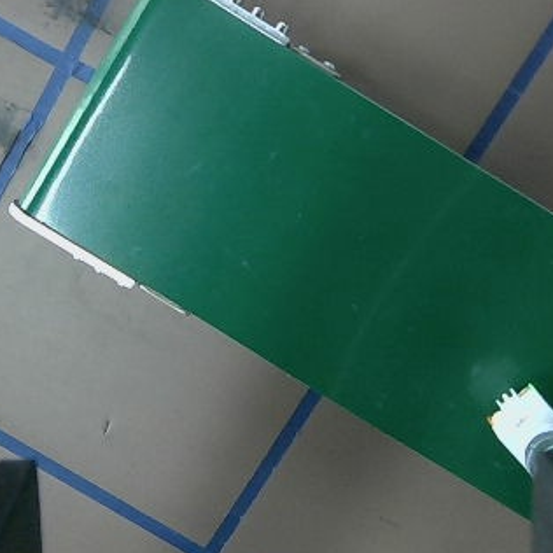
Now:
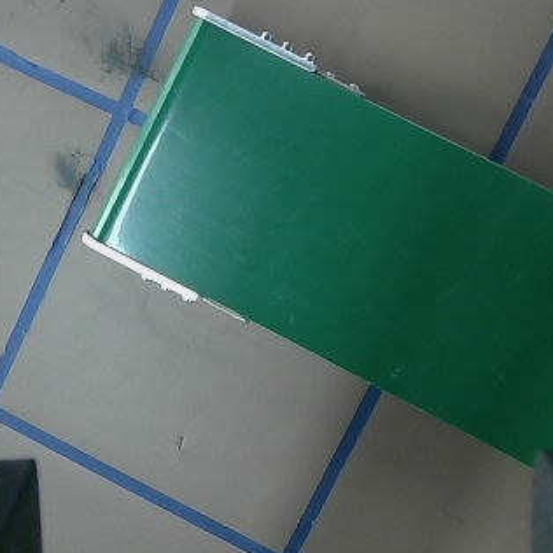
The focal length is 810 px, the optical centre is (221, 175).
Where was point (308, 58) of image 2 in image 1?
[280, 29]
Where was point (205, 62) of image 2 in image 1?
[163, 22]
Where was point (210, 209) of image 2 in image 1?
[156, 189]
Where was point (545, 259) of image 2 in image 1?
[517, 276]
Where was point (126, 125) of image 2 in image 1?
[70, 80]
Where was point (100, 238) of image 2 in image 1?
[29, 211]
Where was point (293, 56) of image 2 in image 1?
[263, 25]
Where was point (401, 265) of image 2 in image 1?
[362, 268]
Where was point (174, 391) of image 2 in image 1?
[103, 373]
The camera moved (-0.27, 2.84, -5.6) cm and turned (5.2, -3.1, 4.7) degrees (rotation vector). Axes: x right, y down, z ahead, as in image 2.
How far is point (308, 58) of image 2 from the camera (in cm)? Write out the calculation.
Match in image 1: (280, 29)
Lens distortion: small
Without the rotation = (280, 29) rotated by (-5.2, 3.1, -4.7) degrees = (314, 97)
Disparity in y = 97 - 58 = 39 px
Pixels from centre = 97 - 175 = -78 px
Depth = (focal length × move down - pixels from centre × move ahead) / disparity = (810 × 2.84 - (-78) × (-5.6)) / 39 = (2300.4 - 436.8) / 39 = 1863.6 / 39 = 47.8 cm
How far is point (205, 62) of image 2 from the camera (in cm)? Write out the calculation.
Match in image 1: (163, 22)
Lens distortion: small
Without the rotation = (163, 22) rotated by (-5.2, 3.1, -4.7) degrees = (198, 101)
Disparity in y = 101 - 62 = 39 px
Pixels from centre = 101 - 175 = -74 px
Depth = (focal length × move down - pixels from centre × move ahead) / disparity = (810 × 2.84 - (-74) × (-5.6)) / 39 = (2300.4 - 414.4) / 39 = 1886 / 39 = 48.4 cm
